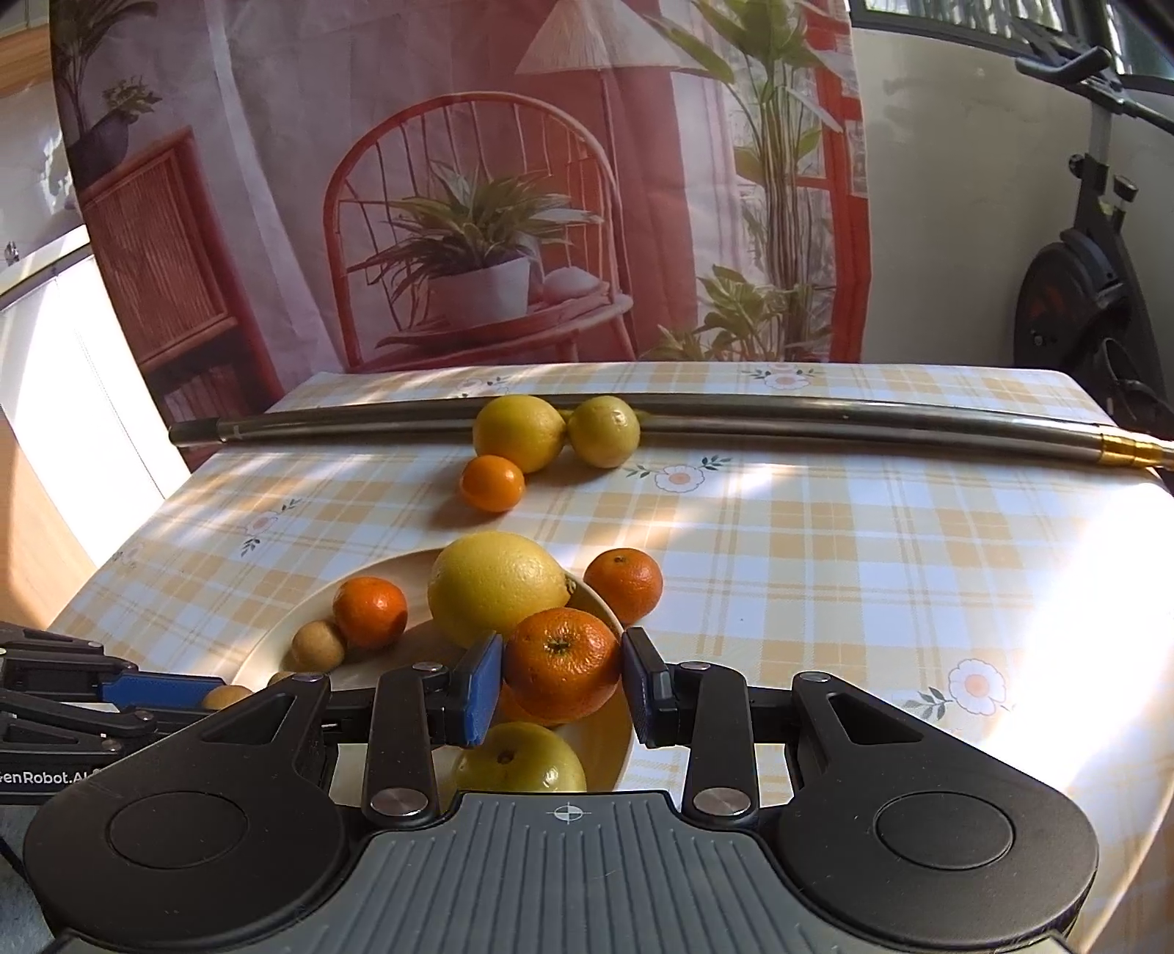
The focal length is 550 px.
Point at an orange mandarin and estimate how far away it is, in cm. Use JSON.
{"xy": [562, 663], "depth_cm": 13.1}
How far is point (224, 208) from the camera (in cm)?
53.2
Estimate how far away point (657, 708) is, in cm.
9.8
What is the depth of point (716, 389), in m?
0.433
